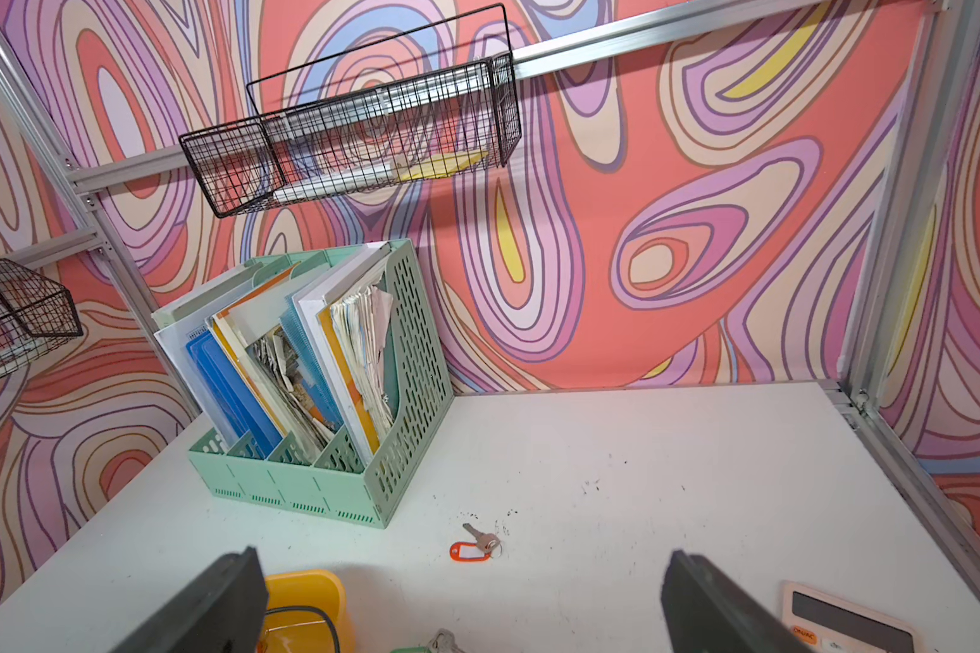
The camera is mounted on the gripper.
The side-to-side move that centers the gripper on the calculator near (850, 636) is 307 mm right.
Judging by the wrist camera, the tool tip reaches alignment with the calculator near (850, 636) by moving down.
